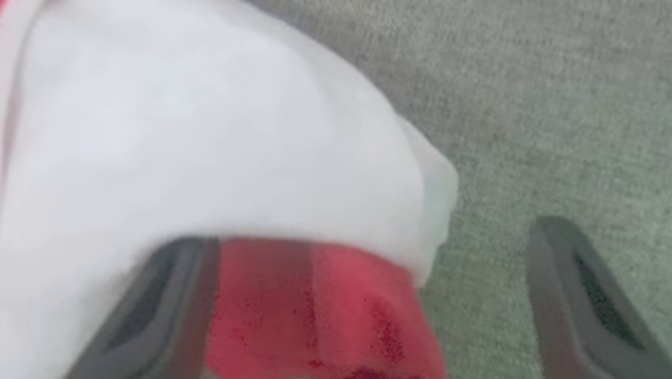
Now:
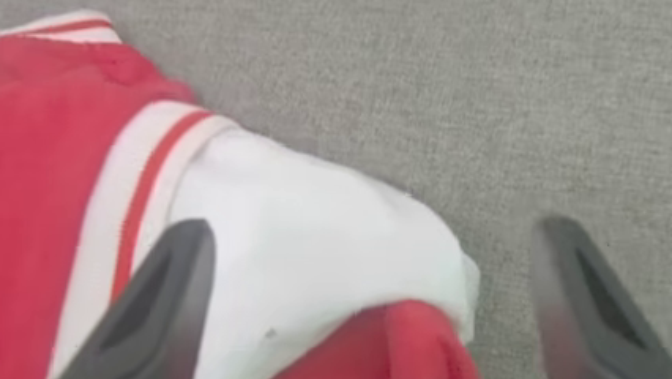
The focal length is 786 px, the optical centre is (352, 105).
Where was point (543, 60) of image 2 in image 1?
out of view
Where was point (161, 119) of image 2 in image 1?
out of view
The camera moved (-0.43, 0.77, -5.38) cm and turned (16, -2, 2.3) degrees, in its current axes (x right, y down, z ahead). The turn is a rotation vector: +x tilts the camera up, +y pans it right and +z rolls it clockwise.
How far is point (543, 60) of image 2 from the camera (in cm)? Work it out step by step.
Same point in image 1: out of view, so can't triangulate
Depth ≈ 23.2 cm
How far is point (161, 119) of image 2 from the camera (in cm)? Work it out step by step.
Same point in image 1: out of view, so can't triangulate
Depth ≈ 17.4 cm
